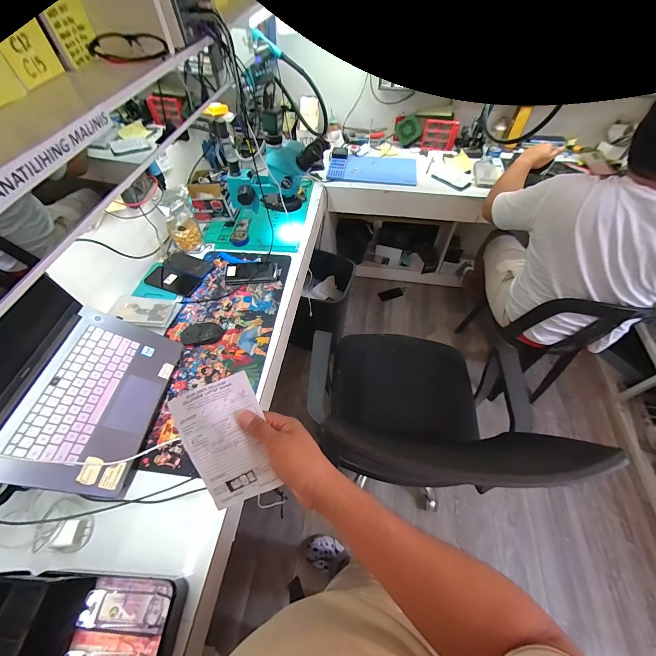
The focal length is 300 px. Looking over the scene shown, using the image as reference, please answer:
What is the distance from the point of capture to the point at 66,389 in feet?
1.874

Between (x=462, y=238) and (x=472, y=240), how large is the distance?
64 millimetres

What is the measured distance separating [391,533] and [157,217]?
100.3 centimetres

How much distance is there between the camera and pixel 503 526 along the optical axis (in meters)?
1.185

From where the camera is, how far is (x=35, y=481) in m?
0.503

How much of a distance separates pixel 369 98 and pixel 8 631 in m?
1.773

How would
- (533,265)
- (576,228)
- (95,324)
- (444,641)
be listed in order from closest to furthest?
(444,641) → (95,324) → (576,228) → (533,265)

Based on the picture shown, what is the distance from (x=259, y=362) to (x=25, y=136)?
55.5 cm

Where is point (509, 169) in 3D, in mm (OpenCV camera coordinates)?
(669, -584, 1100)

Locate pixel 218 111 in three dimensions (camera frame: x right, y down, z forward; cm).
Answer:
(-34.3, -68.2, 93.7)

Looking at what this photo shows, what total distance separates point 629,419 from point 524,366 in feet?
1.917

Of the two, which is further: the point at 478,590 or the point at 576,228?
the point at 576,228

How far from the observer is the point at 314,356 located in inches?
33.58

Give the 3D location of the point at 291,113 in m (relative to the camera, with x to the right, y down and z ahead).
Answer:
(-0.159, -0.938, 1.304)

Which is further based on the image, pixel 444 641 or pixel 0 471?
pixel 0 471

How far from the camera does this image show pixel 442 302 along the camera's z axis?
183.1 centimetres

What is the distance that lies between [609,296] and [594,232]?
0.204 metres

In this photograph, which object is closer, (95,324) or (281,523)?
(95,324)

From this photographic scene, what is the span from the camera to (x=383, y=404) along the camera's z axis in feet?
3.139

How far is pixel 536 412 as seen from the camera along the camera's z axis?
142.4 centimetres

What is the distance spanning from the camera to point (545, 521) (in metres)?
1.197

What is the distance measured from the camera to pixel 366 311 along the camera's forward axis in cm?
182.2

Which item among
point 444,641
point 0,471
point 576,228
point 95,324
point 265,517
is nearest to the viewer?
point 444,641
